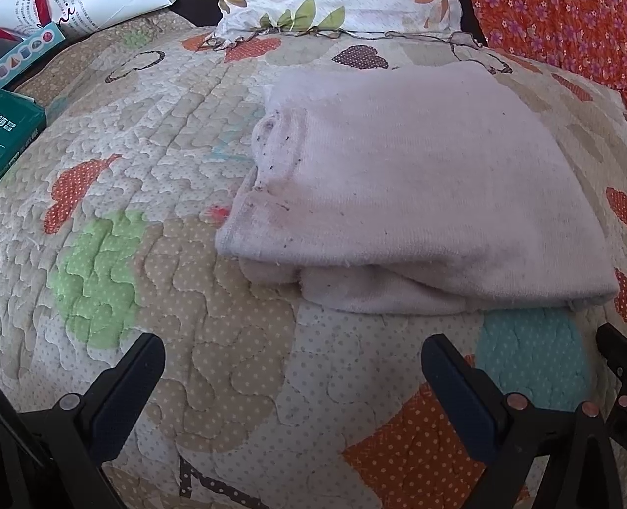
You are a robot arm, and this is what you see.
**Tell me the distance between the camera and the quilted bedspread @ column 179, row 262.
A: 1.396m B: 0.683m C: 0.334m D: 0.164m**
D: 0.164m

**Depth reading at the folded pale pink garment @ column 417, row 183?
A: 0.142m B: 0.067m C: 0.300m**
A: 0.142m

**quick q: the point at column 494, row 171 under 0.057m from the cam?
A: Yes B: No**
B: No

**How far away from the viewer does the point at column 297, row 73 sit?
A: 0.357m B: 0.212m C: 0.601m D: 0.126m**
B: 0.212m

